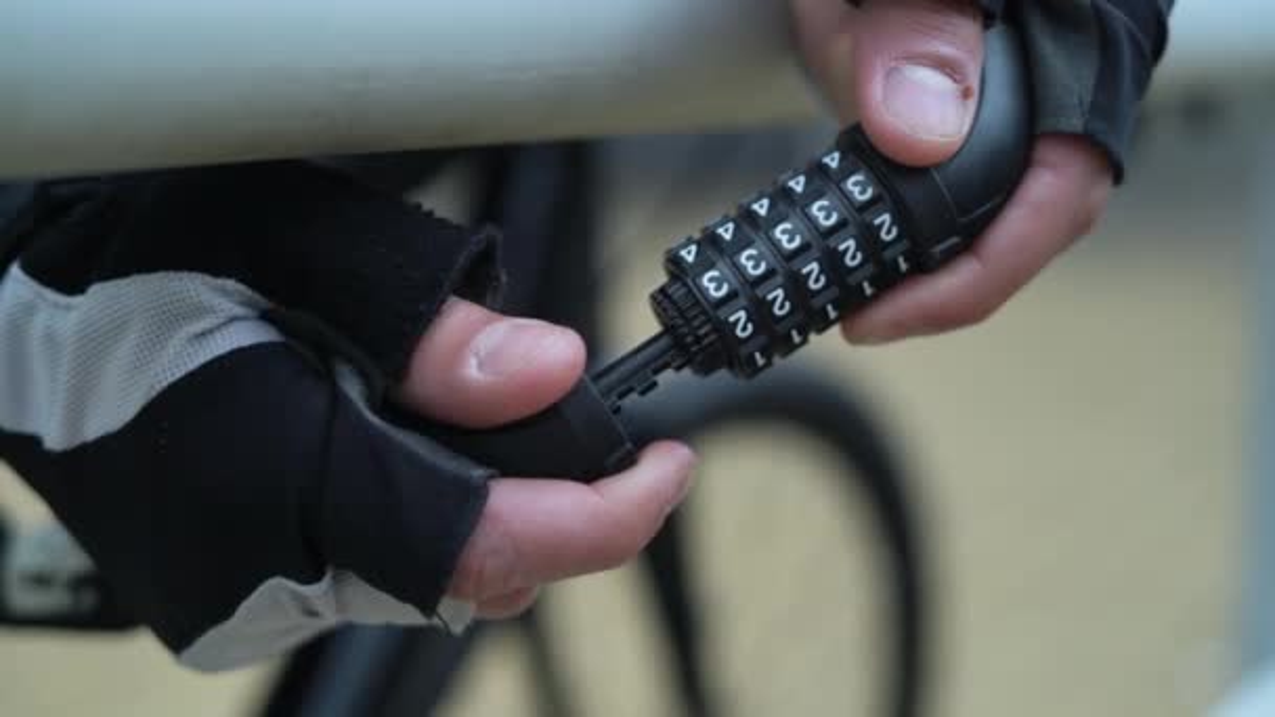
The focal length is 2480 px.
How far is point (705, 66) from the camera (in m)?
0.460
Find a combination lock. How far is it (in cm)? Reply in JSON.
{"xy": [785, 273], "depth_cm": 43.9}
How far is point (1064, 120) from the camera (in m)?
0.455
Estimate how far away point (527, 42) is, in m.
0.420
